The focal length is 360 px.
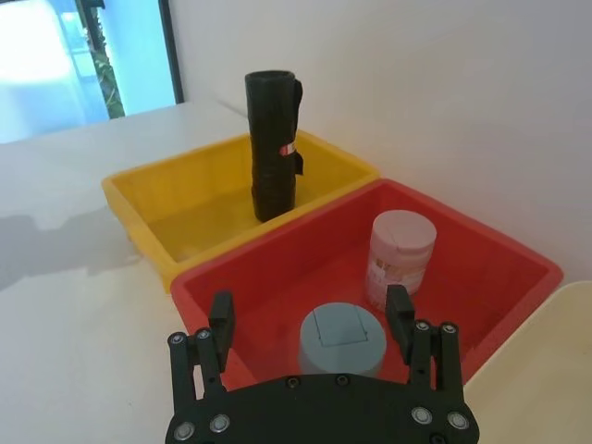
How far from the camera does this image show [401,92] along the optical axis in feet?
1.266

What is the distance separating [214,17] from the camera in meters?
0.616

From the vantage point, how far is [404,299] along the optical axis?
6.50 inches

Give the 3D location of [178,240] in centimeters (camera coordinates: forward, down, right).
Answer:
(38.3, 2.0, -12.6)

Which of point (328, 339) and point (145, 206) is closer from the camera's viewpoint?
point (328, 339)

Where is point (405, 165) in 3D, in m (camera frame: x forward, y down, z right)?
(0.416, -0.066, 0.124)

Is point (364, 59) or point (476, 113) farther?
point (364, 59)

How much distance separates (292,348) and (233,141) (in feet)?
0.800

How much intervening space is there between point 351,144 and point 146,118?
384mm

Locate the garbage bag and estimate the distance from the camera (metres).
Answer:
(273, 147), 0.351 metres

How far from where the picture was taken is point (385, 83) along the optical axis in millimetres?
398

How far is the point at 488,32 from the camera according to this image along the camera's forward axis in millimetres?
301

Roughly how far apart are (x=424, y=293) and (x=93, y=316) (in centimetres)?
28.9

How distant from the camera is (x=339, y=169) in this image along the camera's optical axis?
1.323ft

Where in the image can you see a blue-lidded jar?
[342,338]

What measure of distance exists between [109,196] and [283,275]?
0.572ft

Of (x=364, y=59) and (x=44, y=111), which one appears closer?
(x=364, y=59)

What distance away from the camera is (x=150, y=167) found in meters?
0.373

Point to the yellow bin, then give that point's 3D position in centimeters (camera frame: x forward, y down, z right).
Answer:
[166,191], at (39.6, -3.4, -14.3)

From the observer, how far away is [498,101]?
1.036 ft
